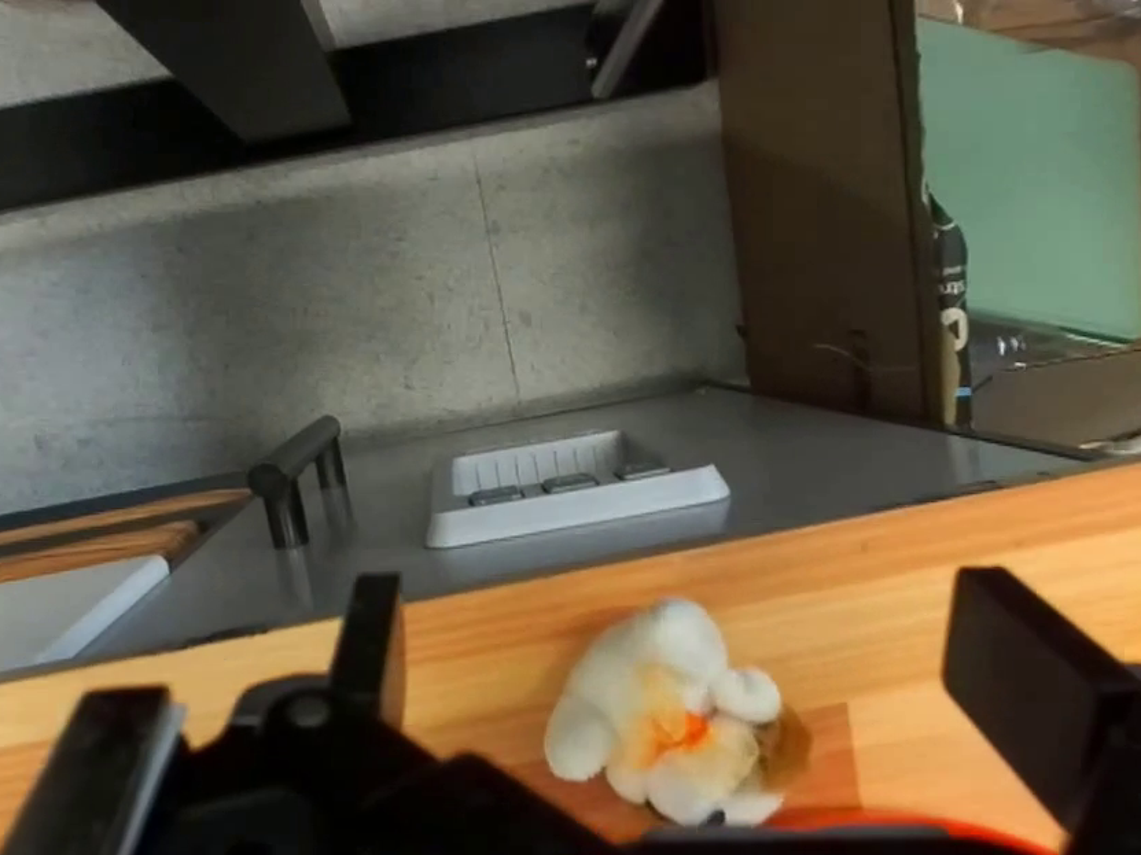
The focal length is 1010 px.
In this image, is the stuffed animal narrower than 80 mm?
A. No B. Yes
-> B
